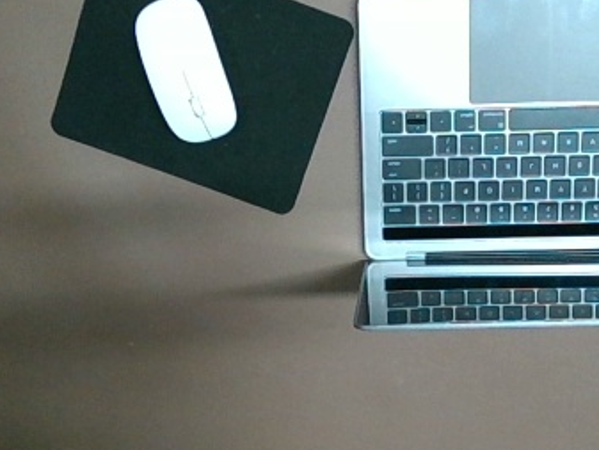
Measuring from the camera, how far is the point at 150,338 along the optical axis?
59.5 centimetres

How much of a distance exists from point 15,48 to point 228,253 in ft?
0.764

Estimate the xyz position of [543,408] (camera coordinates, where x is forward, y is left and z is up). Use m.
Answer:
(0.569, -0.206, -0.155)

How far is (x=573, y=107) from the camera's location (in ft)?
1.678

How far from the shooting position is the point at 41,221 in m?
0.585

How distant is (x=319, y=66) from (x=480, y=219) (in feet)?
0.572

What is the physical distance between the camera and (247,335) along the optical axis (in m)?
0.585

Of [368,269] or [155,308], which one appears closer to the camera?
[368,269]

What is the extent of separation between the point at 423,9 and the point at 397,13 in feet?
0.066

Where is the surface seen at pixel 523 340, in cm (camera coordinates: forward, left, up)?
(55.9, -18.6, -9.6)

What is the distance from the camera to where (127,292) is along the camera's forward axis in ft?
1.934

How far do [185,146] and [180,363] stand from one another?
0.607 ft

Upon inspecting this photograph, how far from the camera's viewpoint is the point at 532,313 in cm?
37.2

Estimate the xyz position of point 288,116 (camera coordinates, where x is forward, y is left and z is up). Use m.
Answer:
(0.543, 0.008, 0.085)

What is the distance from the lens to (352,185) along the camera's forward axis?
1.801 feet

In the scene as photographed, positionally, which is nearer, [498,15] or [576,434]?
[498,15]

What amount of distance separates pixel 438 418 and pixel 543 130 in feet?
0.839

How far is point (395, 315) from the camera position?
1.266 ft

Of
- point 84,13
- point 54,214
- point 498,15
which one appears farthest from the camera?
point 54,214

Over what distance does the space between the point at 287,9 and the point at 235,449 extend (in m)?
0.371

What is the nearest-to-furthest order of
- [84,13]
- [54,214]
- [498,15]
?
[498,15] → [84,13] → [54,214]

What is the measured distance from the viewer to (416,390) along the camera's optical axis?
0.578 m

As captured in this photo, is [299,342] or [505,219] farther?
[299,342]
